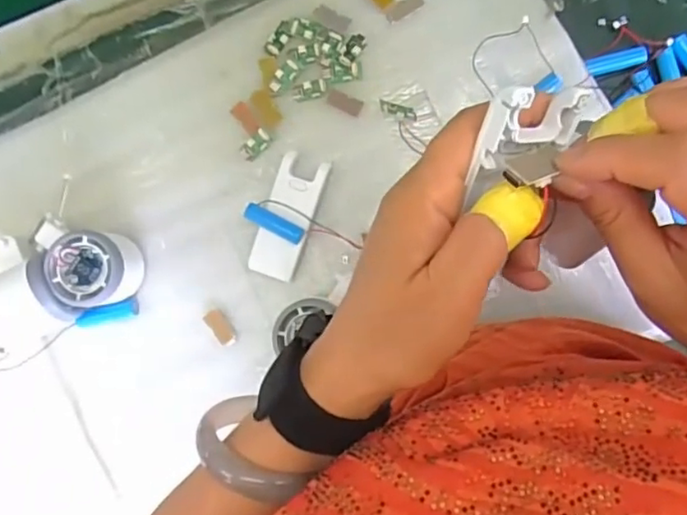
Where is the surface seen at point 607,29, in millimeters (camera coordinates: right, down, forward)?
(215, -186, 481)

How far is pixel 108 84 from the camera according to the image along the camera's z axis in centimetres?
53.3

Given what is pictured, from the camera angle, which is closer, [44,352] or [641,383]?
[641,383]

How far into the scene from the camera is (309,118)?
1.643 feet

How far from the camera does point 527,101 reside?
0.211 m

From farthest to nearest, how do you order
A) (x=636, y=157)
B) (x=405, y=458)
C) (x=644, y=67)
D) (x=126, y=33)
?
1. (x=126, y=33)
2. (x=644, y=67)
3. (x=405, y=458)
4. (x=636, y=157)

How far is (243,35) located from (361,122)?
12.5 cm

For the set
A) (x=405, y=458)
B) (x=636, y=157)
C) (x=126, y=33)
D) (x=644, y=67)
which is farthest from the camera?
(x=126, y=33)

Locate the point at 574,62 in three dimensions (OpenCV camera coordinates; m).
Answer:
(0.181, -0.153, 0.466)

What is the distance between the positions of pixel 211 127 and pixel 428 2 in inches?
8.13

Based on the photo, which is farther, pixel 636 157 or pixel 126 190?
pixel 126 190

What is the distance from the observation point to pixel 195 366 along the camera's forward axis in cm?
51.3

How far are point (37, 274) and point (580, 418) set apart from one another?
16.14 inches

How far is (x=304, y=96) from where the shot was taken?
500 millimetres

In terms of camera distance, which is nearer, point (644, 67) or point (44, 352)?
point (644, 67)

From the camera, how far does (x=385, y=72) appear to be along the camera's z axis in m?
0.492

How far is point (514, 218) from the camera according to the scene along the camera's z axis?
0.709 feet

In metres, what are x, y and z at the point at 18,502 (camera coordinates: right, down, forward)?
(-0.276, 0.209, 0.537)

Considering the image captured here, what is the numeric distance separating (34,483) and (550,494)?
19.01 inches

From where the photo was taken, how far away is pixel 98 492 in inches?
20.37

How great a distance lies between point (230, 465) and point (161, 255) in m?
0.285

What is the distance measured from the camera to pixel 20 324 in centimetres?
52.1

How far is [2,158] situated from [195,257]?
0.186m
